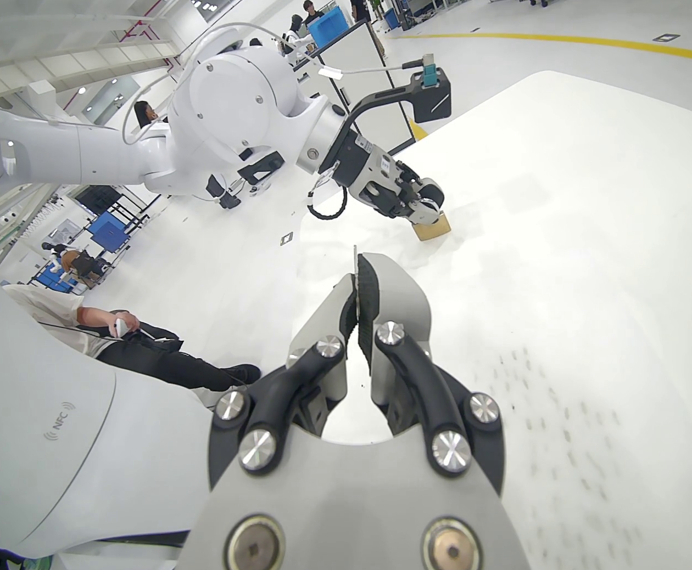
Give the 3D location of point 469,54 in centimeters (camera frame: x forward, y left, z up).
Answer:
(239.9, -123.1, 229.0)

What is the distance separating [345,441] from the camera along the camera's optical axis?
26.3 cm

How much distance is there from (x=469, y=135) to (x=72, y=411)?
699 millimetres

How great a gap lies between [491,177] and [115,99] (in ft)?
22.310

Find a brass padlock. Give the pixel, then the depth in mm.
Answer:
(432, 229), 353 mm

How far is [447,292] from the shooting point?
11.74 inches

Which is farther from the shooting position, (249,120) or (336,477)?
(249,120)

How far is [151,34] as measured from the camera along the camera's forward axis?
4239 mm

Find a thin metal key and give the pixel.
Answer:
[355, 260]

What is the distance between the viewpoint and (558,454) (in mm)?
172

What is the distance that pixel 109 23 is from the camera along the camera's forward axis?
352.7cm

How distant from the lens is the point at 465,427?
6.9 cm

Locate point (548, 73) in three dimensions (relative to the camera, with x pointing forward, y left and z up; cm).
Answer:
(43.6, -37.5, 38.8)

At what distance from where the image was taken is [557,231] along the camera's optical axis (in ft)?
0.878

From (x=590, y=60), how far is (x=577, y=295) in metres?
2.267

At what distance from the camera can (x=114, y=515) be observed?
25.9 centimetres

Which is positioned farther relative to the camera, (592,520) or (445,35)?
(445,35)

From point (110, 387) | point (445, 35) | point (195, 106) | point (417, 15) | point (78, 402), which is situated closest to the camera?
point (195, 106)

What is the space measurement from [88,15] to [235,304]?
524.6 centimetres
